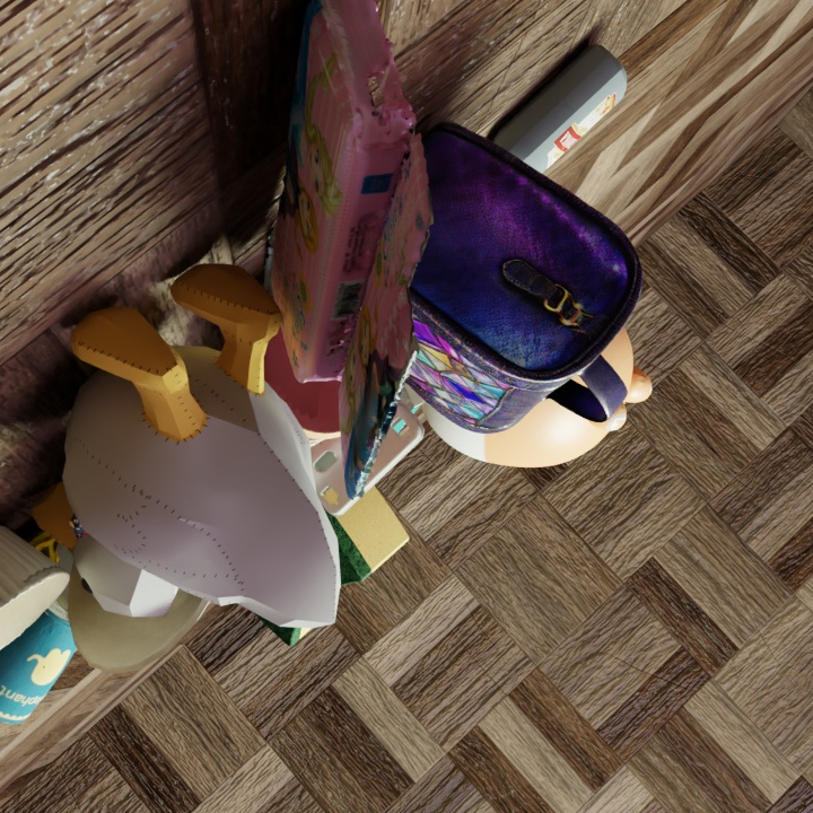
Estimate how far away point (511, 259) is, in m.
0.677
